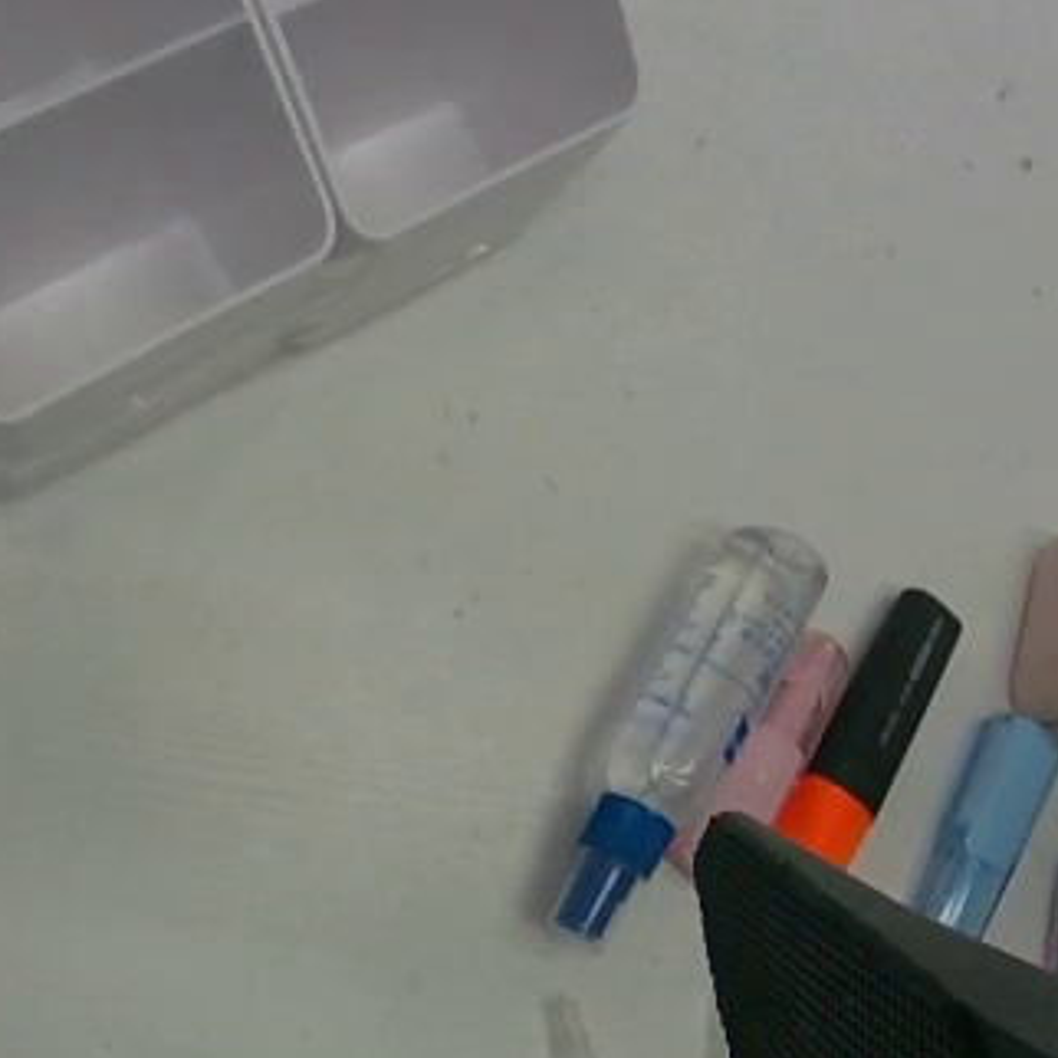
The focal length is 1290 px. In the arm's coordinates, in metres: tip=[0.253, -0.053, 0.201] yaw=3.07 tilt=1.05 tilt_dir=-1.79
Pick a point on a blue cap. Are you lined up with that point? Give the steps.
Blue cap: at (987, 826)
Going straight down, the gripper lands at: (139, 920)
Error right in the picture: about 0.254 m
Error up in the picture: about 0.029 m
Picture right, in the arm's axes = (cos(yaw), sin(yaw)) = (cos(3.07), sin(3.07)) = (-0.997, 0.072)
Picture up, in the arm's axes = (-sin(yaw), cos(yaw)) = (-0.072, -0.997)
Move = error right * picture right + error up * picture up = 0.254 * (-0.997, 0.072) + 0.029 * (-0.072, -0.997) = (-0.255, -0.011) m
Goal = tip + move = (0.253, -0.053) + (-0.255, -0.011) = (-0.002, -0.064) m
Length of the move = sqrt((-0.255)^2 + (-0.011)^2) = 0.255 m
Lined up (within 0.02 m)? 0.255 >= 0.02, so no
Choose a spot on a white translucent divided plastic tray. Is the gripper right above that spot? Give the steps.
White translucent divided plastic tray: at (119, 146)
Going straight down, the gripper lands at: (139, 920)
Error right in the picture: about -0.018 m
Error up in the picture: about 0.171 m
Picture right, in the arm's axes = (cos(yaw), sin(yaw)) = (cos(3.07), sin(3.07)) = (-0.997, 0.072)
Picture up, in the arm's axes = (-sin(yaw), cos(yaw)) = (-0.072, -0.997)
Move = error right * picture right + error up * picture up = -0.018 * (-0.997, 0.072) + 0.171 * (-0.072, -0.997) = (0.006, -0.172) m
Goal = tip + move = (0.253, -0.053) + (0.006, -0.172) = (0.259, -0.225) m
Length of the move = sqrt(0.006^2 + (-0.172)^2) = 0.172 m
Lined up (within 0.02 m)? 0.172 >= 0.02, so no
